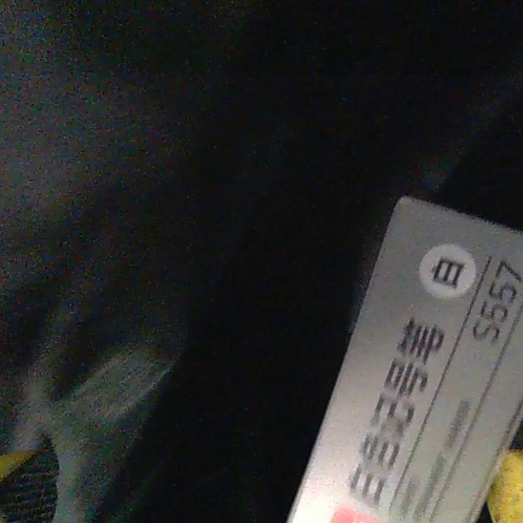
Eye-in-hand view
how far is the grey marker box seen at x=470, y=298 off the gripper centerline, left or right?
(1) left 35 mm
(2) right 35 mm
2
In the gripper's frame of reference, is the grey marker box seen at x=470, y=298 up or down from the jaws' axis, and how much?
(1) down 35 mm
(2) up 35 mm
2
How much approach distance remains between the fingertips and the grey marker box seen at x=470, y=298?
7 mm.
